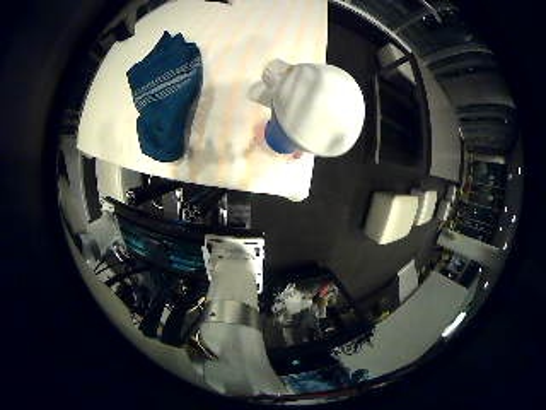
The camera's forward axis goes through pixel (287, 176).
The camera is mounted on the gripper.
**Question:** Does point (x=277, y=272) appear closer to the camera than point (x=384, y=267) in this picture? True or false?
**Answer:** true

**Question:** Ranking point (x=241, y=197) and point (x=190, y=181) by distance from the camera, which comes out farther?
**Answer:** Point (x=241, y=197), by depth.

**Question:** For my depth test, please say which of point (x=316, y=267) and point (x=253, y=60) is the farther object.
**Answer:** Farther: point (x=316, y=267)

